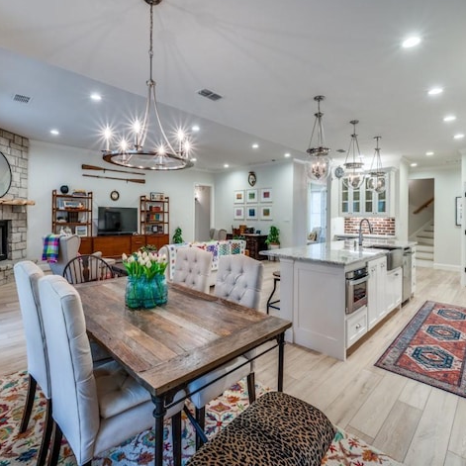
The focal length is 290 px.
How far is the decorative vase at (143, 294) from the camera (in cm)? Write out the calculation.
Opposite edges: (125, 292), (167, 292)
Actual size ≈ 28.4 cm
Apparent size = 167 − 125 = 42 px
Distance from the camera = focal length × actual size ÷ apparent size = 290 × 28.4 ÷ 42 = 196.1 cm
